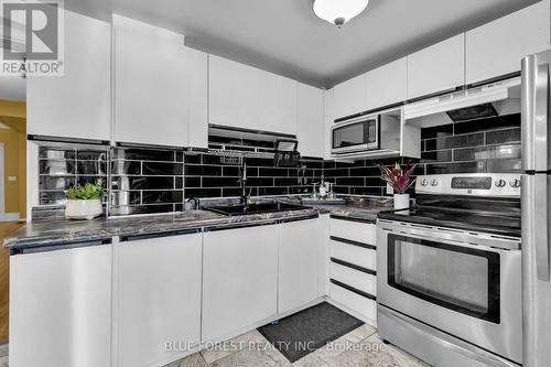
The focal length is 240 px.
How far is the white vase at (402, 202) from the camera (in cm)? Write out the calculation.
Opposite edges: (401, 193), (401, 209)
Actual size ≈ 14.2 cm
Size in the image = 209 - 193 = 16 px
Depth = focal length * actual size / size in the image = 240 * 14.2 / 16 = 213.0 cm
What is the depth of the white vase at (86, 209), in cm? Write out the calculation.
Opposite edges: (65, 209), (103, 209)
Actual size ≈ 24.7 cm
Size in the image = 103 - 65 = 38 px
Depth = focal length * actual size / size in the image = 240 * 24.7 / 38 = 156.0 cm
